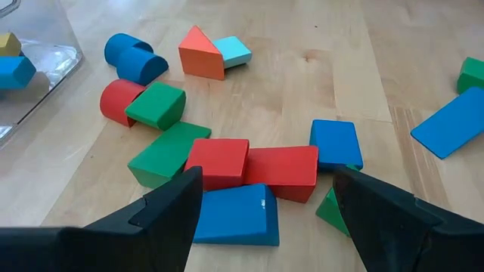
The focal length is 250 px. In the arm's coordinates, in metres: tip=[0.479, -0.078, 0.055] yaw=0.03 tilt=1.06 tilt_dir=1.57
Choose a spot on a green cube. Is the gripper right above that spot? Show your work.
Green cube: pixel (159, 162)
Going straight down, the gripper lands at: (259, 210)
Gap right in the image ≈ -0.061 m
Gap up in the image ≈ 0.031 m
Image right, in the arm's axes = (cos(yaw), sin(yaw)) = (cos(0.03), sin(0.03)) = (1.000, 0.030)
Image up, in the arm's axes = (-sin(yaw), cos(yaw)) = (-0.030, 1.000)
Move = gap right × image right + gap up × image up = -0.061 × (1.000, 0.030) + 0.031 × (-0.030, 1.000) = (-0.062, 0.029) m
Target = tip + move = (0.479, -0.078) + (-0.062, 0.029) = (0.417, -0.049) m
Length of the move = √((-0.062)² + 0.029²) = 0.068 m
Lined up (within 0.02 m)? 0.068 ≥ 0.02, so no
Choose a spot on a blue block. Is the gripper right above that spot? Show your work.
Blue block: pixel (237, 221)
Going straight down, the gripper lands at: (259, 210)
Gap right in the image ≈ -0.011 m
Gap up in the image ≈ -0.005 m
Image right, in the arm's axes = (cos(yaw), sin(yaw)) = (cos(0.03), sin(0.03)) = (1.000, 0.030)
Image up, in the arm's axes = (-sin(yaw), cos(yaw)) = (-0.030, 1.000)
Move = gap right × image right + gap up × image up = -0.011 × (1.000, 0.030) + (-0.005) × (-0.030, 1.000) = (-0.011, -0.005) m
Target = tip + move = (0.479, -0.078) + (-0.011, -0.005) = (0.468, -0.083) m
Length of the move = √((-0.011)² + (-0.005)²) = 0.012 m
Lined up (within 0.02 m)? 0.012 < 0.02, so yes
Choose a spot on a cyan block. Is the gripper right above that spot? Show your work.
Cyan block: pixel (236, 52)
Going straight down, the gripper lands at: (259, 210)
Gap right in the image ≈ -0.015 m
Gap up in the image ≈ 0.156 m
Image right, in the arm's axes = (cos(yaw), sin(yaw)) = (cos(0.03), sin(0.03)) = (1.000, 0.030)
Image up, in the arm's axes = (-sin(yaw), cos(yaw)) = (-0.030, 1.000)
Move = gap right × image right + gap up × image up = -0.015 × (1.000, 0.030) + 0.156 × (-0.030, 1.000) = (-0.020, 0.156) m
Target = tip + move = (0.479, -0.078) + (-0.020, 0.156) = (0.459, 0.078) m
Length of the move = √((-0.020)² + 0.156²) = 0.157 m
Lined up (within 0.02 m)? 0.157 ≥ 0.02, so no
